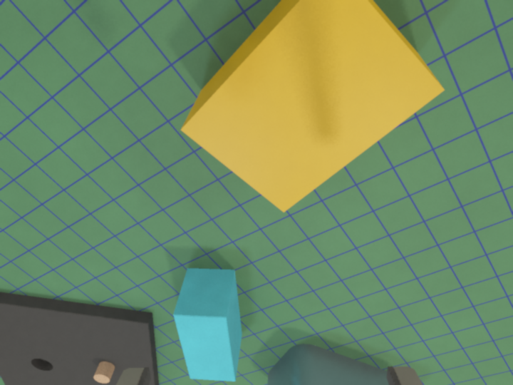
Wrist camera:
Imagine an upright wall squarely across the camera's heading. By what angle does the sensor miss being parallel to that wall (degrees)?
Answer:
54°.
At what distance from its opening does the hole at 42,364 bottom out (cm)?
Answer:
0.8 cm.
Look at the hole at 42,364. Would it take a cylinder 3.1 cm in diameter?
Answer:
No.
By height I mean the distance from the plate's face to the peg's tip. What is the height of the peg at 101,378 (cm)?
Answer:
1.1 cm.
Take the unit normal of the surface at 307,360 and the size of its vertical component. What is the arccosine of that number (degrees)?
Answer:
90°.
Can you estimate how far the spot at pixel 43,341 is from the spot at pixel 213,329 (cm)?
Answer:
15.8 cm.
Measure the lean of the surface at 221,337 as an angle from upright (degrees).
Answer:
90°.
